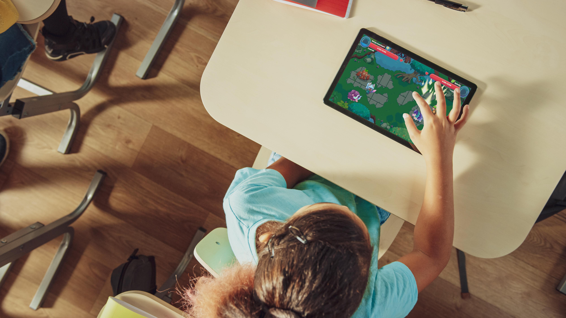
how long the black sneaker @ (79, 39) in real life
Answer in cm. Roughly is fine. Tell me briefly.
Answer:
22 centimetres, roughly.
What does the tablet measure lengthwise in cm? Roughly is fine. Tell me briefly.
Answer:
I'd say 26 centimetres.
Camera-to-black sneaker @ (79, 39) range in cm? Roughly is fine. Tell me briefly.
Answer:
102 centimetres or so.
